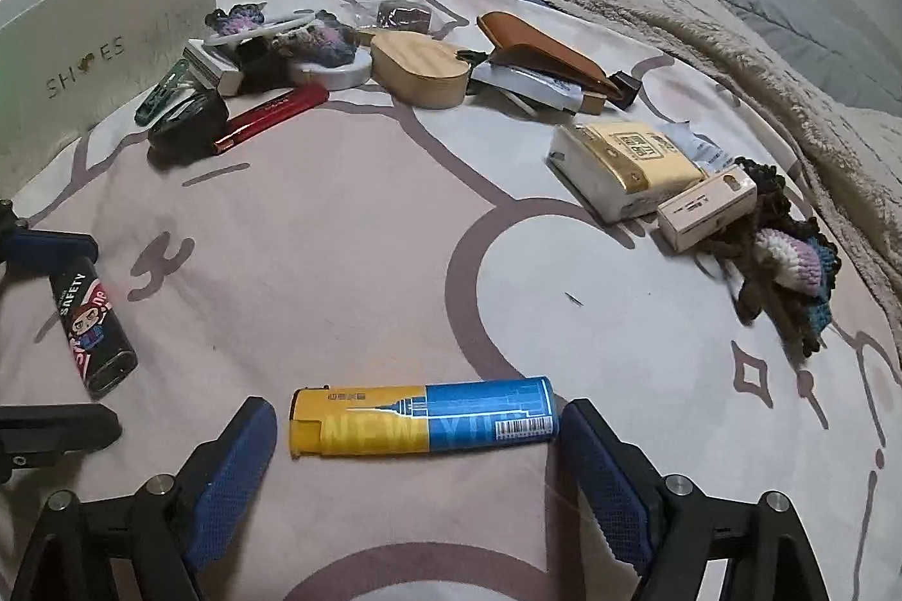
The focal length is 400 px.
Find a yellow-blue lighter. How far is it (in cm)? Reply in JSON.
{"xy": [424, 420], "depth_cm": 10.7}
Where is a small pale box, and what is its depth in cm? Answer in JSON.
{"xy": [706, 205], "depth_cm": 14.9}
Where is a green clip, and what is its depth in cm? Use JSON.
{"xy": [164, 90], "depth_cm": 19.6}
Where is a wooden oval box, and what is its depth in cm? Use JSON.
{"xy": [420, 70], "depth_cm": 20.7}
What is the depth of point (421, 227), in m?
0.160
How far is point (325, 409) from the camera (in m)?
0.109
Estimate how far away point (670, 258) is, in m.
0.164
